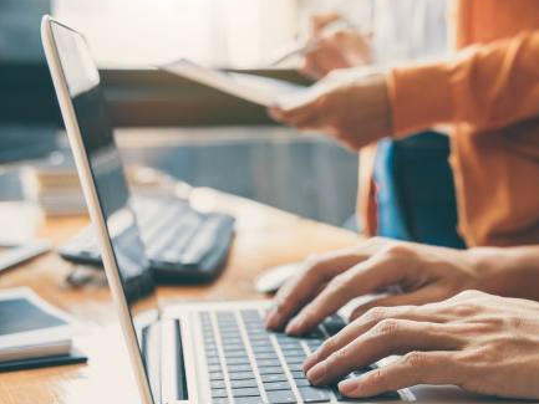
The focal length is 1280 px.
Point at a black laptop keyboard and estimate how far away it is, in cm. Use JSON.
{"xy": [264, 362], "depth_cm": 67.1}
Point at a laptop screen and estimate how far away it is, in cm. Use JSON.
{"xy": [106, 165], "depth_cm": 68.4}
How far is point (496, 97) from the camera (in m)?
1.02
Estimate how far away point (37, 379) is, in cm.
69.9
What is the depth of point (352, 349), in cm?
63.1
